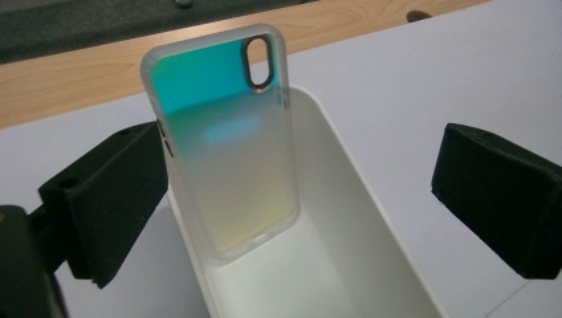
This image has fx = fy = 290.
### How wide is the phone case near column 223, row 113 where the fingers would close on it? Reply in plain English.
Best guess: 77mm.

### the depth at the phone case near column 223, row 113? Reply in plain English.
Looks like 164mm.

